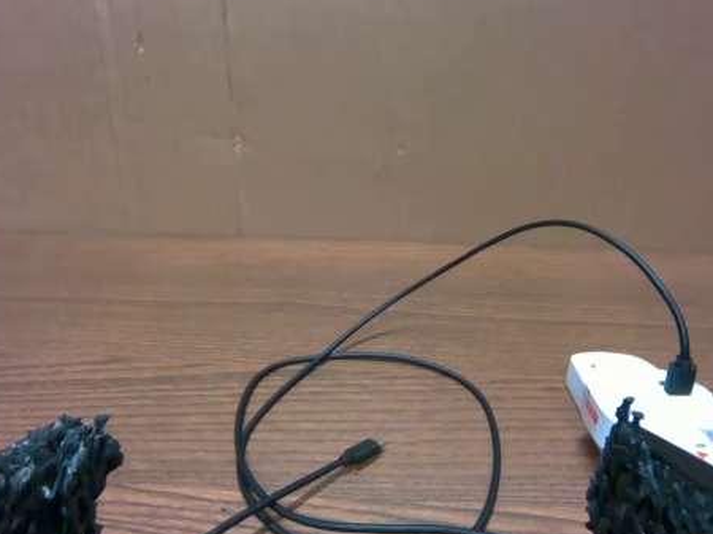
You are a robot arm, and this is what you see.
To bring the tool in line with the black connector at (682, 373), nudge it right.
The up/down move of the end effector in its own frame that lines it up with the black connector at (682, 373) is 11 cm down.
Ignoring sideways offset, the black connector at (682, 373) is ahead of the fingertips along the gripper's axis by 17 cm.
